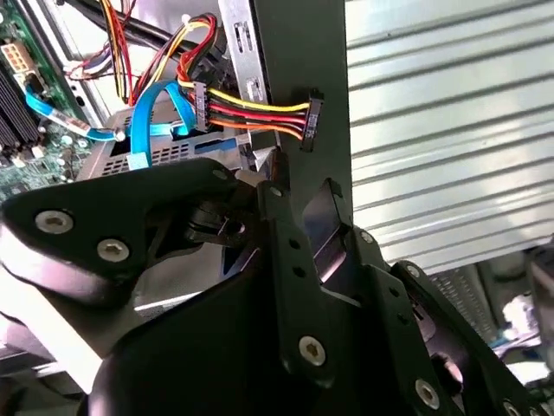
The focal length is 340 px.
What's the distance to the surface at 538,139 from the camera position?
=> 42.4 centimeters.
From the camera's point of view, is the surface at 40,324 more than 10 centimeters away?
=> No.
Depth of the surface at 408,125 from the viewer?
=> 38.1 centimeters.
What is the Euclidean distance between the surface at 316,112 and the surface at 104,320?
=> 11.2 centimeters.
